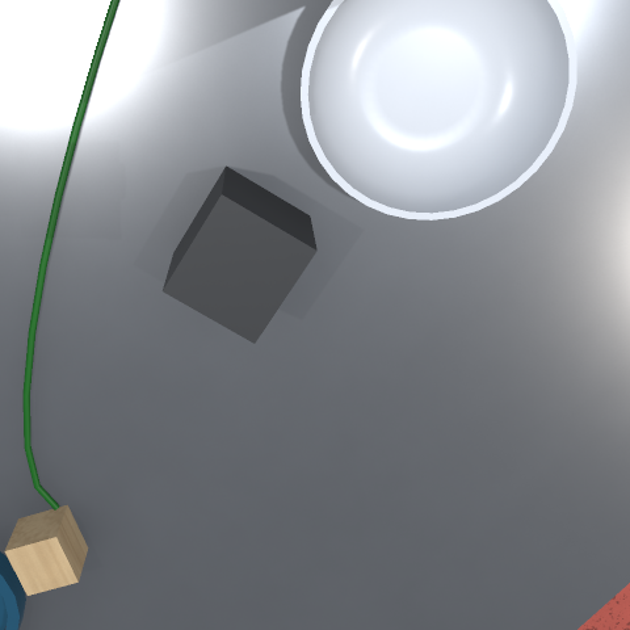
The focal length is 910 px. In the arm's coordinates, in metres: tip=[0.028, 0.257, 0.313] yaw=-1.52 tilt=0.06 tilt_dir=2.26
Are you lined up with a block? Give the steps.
Block: pixel (240, 255)
Going straight down, the gripper lands at: (269, 130)
Error right in the image ≈ -0.011 m
Error up in the image ≈ -0.038 m
Image right, in the arm's axes = (cos(yaw), sin(yaw)) = (cos(-1.52), sin(-1.52)) = (0.051, -0.999)
Image up, in the arm's axes = (-sin(yaw), cos(yaw)) = (0.999, 0.051)
Move = error right · image right + error up · image up = -0.011 · (0.051, -0.999) + (-0.038) · (0.999, 0.051) = (-0.039, 0.009) m
Goal = tip + move = (0.028, 0.257) + (-0.039, 0.009) = (-0.011, 0.266) m
Distance to move = √((-0.039)² + 0.009²) = 0.040 m
Lined up (within 0.02 m)? 0.040 ≥ 0.02, so no
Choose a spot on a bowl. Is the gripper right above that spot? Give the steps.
Bowl: pixel (437, 99)
Going straight down, the gripper lands at: (269, 130)
Error right in the image ≈ 0.068 m
Error up in the image ≈ 0.015 m
Image right, in the arm's axes = (cos(yaw), sin(yaw)) = (cos(-1.52), sin(-1.52)) = (0.051, -0.999)
Image up, in the arm's axes = (-sin(yaw), cos(yaw)) = (0.999, 0.051)
Move = error right · image right + error up · image up = 0.068 · (0.051, -0.999) + 0.015 · (0.999, 0.051) = (0.018, -0.067) m
Goal = tip + move = (0.028, 0.257) + (0.018, -0.067) = (0.046, 0.190) m
Distance to move = √(0.018² + (-0.067)²) = 0.069 m
Lined up (within 0.02 m)? 0.069 ≥ 0.02, so no
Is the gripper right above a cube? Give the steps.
Cube: pixel (47, 550)
Going straight down, the gripper lands at: (269, 130)
Error right in the image ≈ -0.101 m
Error up in the image ≈ -0.196 m
Image right, in the arm's axes = (cos(yaw), sin(yaw)) = (cos(-1.52), sin(-1.52)) = (0.051, -0.999)
Image up, in the arm's axes = (-sin(yaw), cos(yaw)) = (0.999, 0.051)
Move = error right · image right + error up · image up = -0.101 · (0.051, -0.999) + (-0.196) · (0.999, 0.051) = (-0.201, 0.091) m
Goal = tip + move = (0.028, 0.257) + (-0.201, 0.091) = (-0.173, 0.348) m
Distance to move = √((-0.201)² + 0.091²) = 0.221 m
Lined up (within 0.02 m)? 0.221 ≥ 0.02, so no
